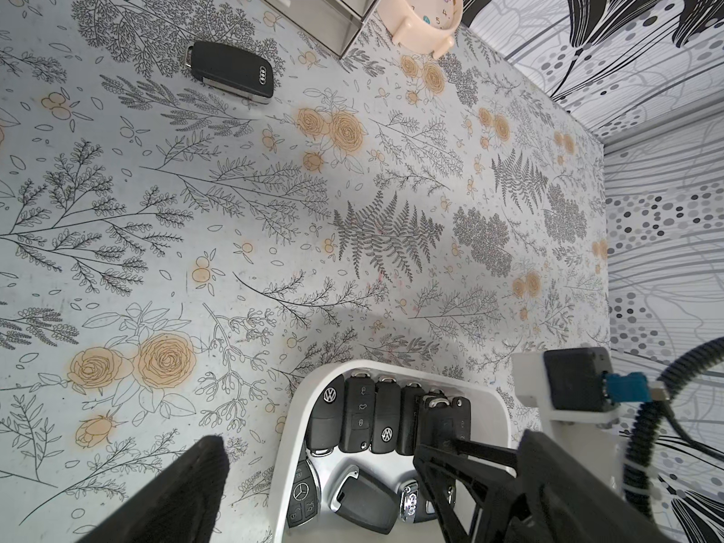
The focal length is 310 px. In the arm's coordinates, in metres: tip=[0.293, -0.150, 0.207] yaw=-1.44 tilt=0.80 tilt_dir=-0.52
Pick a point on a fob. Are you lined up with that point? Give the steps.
Fob: at (388, 391)
Going straight down, the gripper lands at: (245, 366)
Gap right in the picture ≈ 0.137 m
Gap up in the picture ≈ -0.031 m
Picture right, in the arm's axes = (cos(yaw), sin(yaw)) = (cos(-1.44), sin(-1.44)) = (0.130, -0.991)
Picture up, in the arm's axes = (-sin(yaw), cos(yaw)) = (0.991, 0.130)
Move = gap right * picture right + gap up * picture up = 0.137 * (0.130, -0.991) + (-0.031) * (0.991, 0.130) = (-0.013, -0.140) m
Target = tip + move = (0.293, -0.150) + (-0.013, -0.140) = (0.280, -0.290) m
Distance to move = sqrt((-0.013)^2 + (-0.140)^2) = 0.141 m
Lined up (within 0.02 m)? 0.141 >= 0.02, so no
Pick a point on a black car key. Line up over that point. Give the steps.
Black car key: at (364, 500)
Going straight down, the gripper lands at: (245, 366)
Gap right in the picture ≈ 0.109 m
Gap up in the picture ≈ -0.121 m
Picture right, in the arm's axes = (cos(yaw), sin(yaw)) = (cos(-1.44), sin(-1.44)) = (0.130, -0.991)
Picture up, in the arm's axes = (-sin(yaw), cos(yaw)) = (0.991, 0.130)
Move = gap right * picture right + gap up * picture up = 0.109 * (0.130, -0.991) + (-0.121) * (0.991, 0.130) = (-0.106, -0.124) m
Target = tip + move = (0.293, -0.150) + (-0.106, -0.124) = (0.187, -0.274) m
Distance to move = sqrt((-0.106)^2 + (-0.124)^2) = 0.163 m
Lined up before moving (within 0.02 m)? 0.163 >= 0.02, so no
